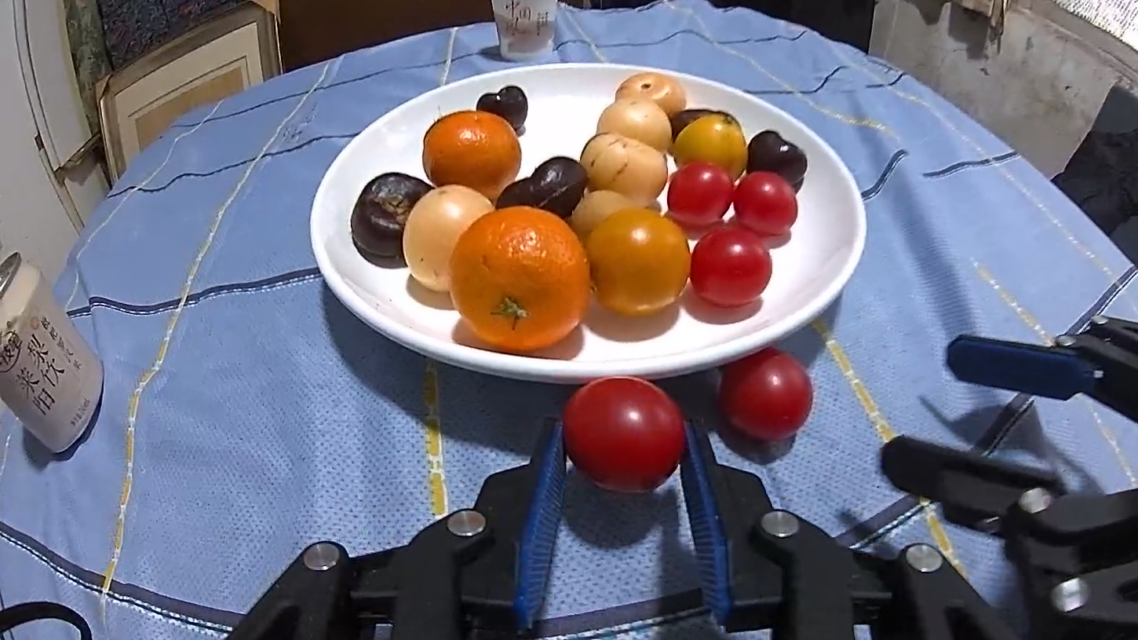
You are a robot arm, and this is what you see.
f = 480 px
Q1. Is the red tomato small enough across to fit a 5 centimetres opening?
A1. Yes

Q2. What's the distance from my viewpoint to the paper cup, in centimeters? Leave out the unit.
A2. 38

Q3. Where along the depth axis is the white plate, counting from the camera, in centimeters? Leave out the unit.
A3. 15

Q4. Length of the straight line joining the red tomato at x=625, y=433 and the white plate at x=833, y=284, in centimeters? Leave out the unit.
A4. 9

